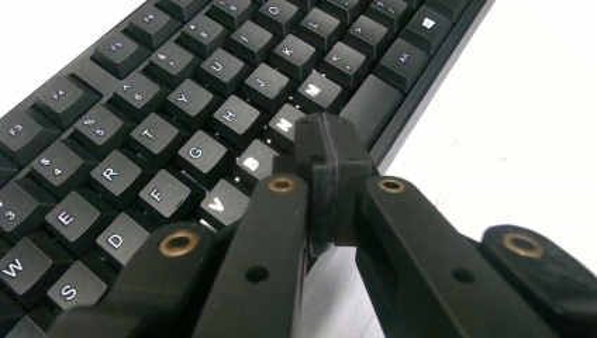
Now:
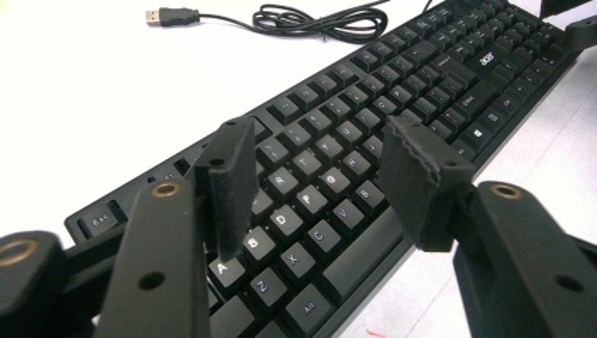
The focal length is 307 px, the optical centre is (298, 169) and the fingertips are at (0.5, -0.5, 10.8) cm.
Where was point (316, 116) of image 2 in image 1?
[168, 52]
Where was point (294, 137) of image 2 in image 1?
[133, 95]
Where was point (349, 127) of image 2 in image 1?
[223, 58]
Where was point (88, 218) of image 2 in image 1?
out of view
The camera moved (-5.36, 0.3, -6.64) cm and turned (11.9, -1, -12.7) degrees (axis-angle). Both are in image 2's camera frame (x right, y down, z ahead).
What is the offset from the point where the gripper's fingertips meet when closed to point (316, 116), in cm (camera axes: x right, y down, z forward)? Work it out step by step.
Same point in image 1: (168, 52)
Lens distortion: small
With the camera's turn undone = (168, 52) rotated by (-11.9, 1, 12.7) degrees = (202, 98)
Parallax in x = 202 - 316 = -114 px
Pixels from centre = 202 - 298 = -96 px
Depth = (focal length * move right - pixels from centre * move ahead) / parallax = (307 * (-5.36) - (-96) * (-6.64)) / (-114) = (-1645.52 - 637.44) / (-114) = -2282.96 / (-114) = 20.0 cm
Right of the camera = (x - centre x) * depth / focal length = (316 - 298) * 20.0 / 307 = 1.2 cm
Down from the camera = (y - centre y) * depth / focal length = (116 - 169) * 20.0 / 307 = -3.5 cm
From the fingertips = (right, down, depth) - fingertips = (1.2, -3.5, 20.0) - (0.5, -0.5, 10.8) = (0.7, -3.0, 9.2) cm
Between the fingers? no
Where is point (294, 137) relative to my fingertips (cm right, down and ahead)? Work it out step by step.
Same point in image 1: (133, 95)
Lens distortion: small
With the camera's turn undone = (133, 95) rotated by (-11.9, 1, 12.7) degrees = (158, 128)
Parallax in x = 158 - 294 = -136 px
Pixels from centre = 158 - 298 = -140 px
Depth = (focal length * move right - pixels from centre * move ahead) / parallax = (307 * (-5.36) - (-140) * (-6.64)) / (-136) = (-1645.52 - 929.6) / (-136) = -2575.12 / (-136) = 18.9 cm
Right of the camera = (x - centre x) * depth / focal length = (294 - 298) * 18.9 / 307 = -0.2 cm
Down from the camera = (y - centre y) * depth / focal length = (137 - 169) * 18.9 / 307 = -2.0 cm
From the fingertips = (right, down, depth) - fingertips = (-0.2, -2.0, 18.9) - (0.5, -0.5, 10.8) = (-0.7, -1.5, 8.1) cm
Between the fingers? no
